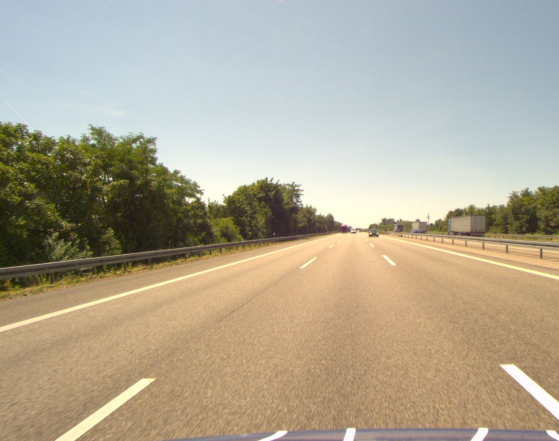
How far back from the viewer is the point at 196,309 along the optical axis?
8.91m

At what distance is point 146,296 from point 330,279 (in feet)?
17.6

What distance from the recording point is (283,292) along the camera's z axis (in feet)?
34.7

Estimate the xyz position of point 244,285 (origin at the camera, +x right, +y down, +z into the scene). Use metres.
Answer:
(-0.94, 2.01, 12.31)

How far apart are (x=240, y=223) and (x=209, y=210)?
37.6 ft

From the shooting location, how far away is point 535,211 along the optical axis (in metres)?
58.6

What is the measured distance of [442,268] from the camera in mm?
14278

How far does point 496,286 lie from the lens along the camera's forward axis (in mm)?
9512

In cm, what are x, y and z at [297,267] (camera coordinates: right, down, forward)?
(94, 211, 1740)

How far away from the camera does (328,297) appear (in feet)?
30.9

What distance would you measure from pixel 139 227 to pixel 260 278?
14.3 metres

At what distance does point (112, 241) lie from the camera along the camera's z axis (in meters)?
22.1

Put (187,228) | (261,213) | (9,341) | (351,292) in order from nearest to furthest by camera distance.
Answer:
(9,341) → (351,292) → (187,228) → (261,213)

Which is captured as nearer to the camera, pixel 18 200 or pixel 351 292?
pixel 351 292

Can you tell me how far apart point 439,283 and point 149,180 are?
19603 mm

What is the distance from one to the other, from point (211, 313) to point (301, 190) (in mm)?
72076

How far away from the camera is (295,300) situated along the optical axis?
9.25 meters

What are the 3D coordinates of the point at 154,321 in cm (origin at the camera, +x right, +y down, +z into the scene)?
(-230, 196, 800)

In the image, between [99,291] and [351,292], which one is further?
[99,291]

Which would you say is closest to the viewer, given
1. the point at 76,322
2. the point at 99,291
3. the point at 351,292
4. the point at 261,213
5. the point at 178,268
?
the point at 76,322

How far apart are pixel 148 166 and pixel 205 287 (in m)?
19.0

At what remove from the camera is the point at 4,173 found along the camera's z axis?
16.8 meters

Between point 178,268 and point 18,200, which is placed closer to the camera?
point 18,200
